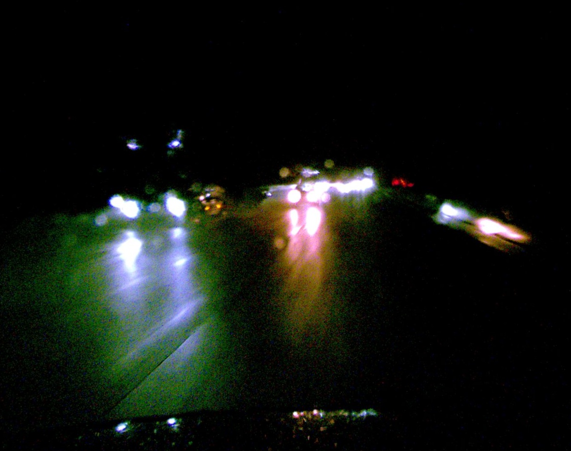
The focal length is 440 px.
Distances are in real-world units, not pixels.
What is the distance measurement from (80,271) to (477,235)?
8.89 metres

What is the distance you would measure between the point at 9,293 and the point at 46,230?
1294cm

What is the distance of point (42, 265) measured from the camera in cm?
1095

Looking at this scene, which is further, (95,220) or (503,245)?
(95,220)

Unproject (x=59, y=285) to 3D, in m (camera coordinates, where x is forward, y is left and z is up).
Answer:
(8.57, 3.90, -1.02)

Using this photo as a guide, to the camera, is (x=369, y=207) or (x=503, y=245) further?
(x=369, y=207)

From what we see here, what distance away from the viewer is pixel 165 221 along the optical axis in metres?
18.2

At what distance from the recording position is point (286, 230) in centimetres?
1574

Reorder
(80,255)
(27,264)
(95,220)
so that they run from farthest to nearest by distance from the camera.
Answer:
(95,220)
(80,255)
(27,264)

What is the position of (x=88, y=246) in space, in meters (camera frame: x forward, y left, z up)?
(14.00, 5.67, -0.56)

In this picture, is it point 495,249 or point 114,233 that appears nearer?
point 495,249

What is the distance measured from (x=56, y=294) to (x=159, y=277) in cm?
158

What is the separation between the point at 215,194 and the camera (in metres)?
21.1

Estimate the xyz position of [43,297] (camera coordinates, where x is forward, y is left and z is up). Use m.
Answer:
(7.66, 3.72, -1.09)

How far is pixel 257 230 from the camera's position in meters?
16.3

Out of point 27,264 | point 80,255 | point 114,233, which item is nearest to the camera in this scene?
point 27,264

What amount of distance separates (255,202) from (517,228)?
22.1m

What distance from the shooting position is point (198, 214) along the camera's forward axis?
1925 centimetres

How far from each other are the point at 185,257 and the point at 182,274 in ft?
6.27

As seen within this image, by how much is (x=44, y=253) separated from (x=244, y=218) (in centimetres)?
955

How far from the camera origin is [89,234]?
17290 mm

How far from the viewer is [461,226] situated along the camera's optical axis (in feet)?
39.6

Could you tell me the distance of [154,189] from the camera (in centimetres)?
1816
